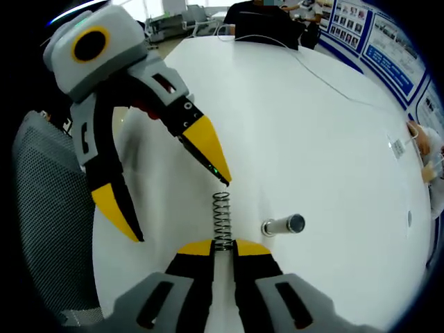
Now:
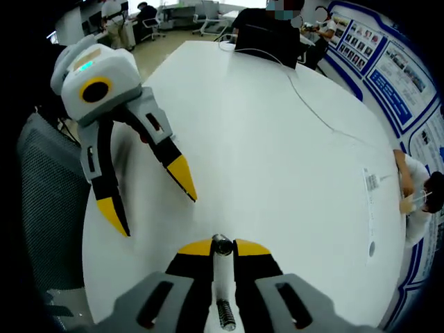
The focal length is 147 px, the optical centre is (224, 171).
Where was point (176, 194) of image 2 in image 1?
[202, 180]
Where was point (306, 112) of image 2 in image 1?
[322, 85]
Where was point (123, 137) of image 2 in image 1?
[132, 129]
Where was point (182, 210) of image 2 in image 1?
[213, 198]
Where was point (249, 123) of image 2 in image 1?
[270, 96]
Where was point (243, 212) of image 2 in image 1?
[289, 190]
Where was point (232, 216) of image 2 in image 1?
[276, 197]
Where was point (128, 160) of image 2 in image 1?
[139, 151]
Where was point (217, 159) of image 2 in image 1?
[245, 134]
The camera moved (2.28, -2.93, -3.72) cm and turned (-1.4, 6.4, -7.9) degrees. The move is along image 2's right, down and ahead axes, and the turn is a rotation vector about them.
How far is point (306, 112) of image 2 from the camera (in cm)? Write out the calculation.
In image 1: (322, 85)
Lens distortion: too large to triangulate
Depth ≈ 28.9 cm
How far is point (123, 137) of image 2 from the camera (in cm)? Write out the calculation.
In image 1: (132, 129)
Lens distortion: too large to triangulate
Depth ≈ 20.4 cm
